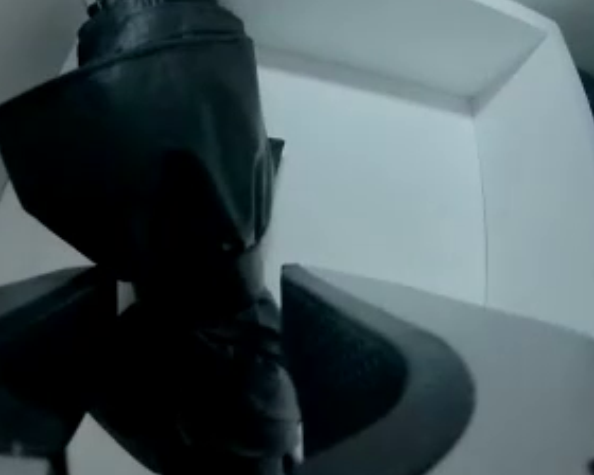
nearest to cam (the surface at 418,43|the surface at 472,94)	the surface at 418,43
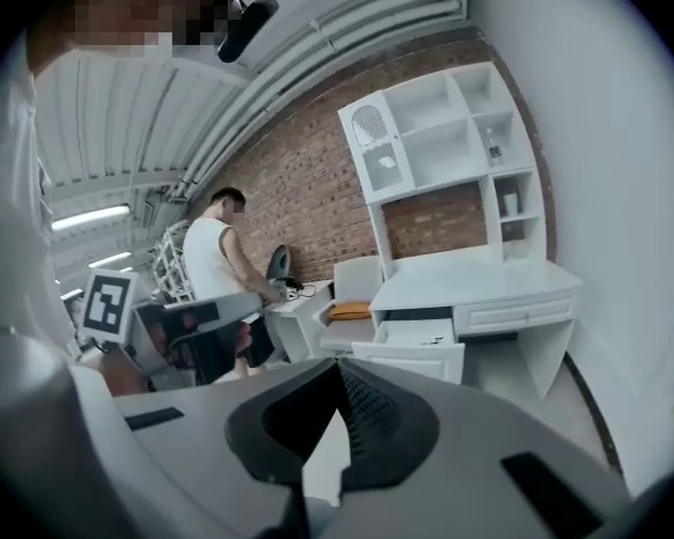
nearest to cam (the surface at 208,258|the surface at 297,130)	the surface at 208,258
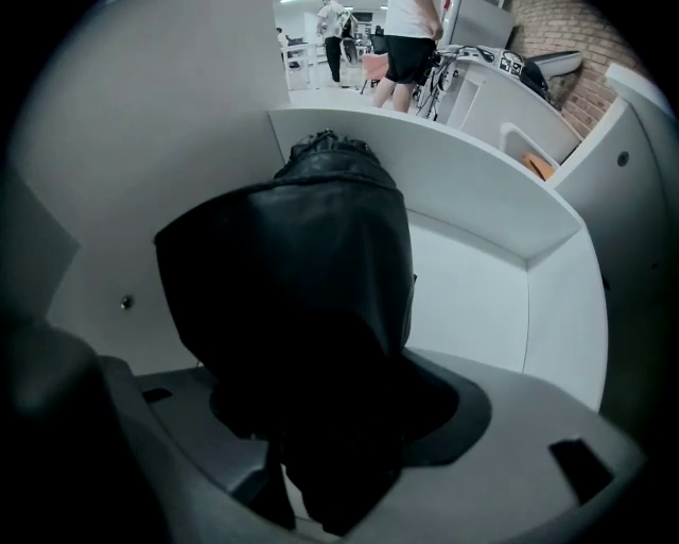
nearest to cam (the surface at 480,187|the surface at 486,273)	the surface at 480,187
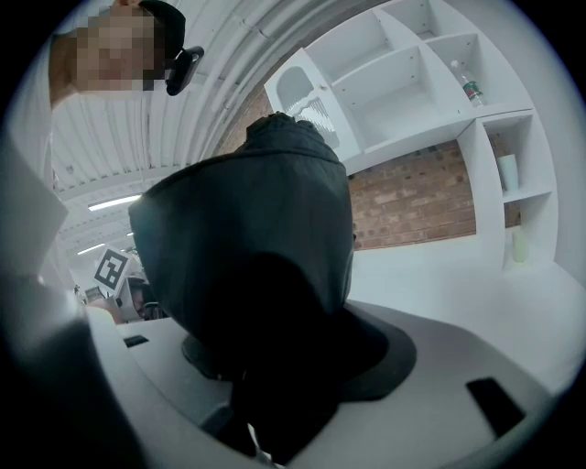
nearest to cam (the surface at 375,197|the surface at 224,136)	the surface at 375,197
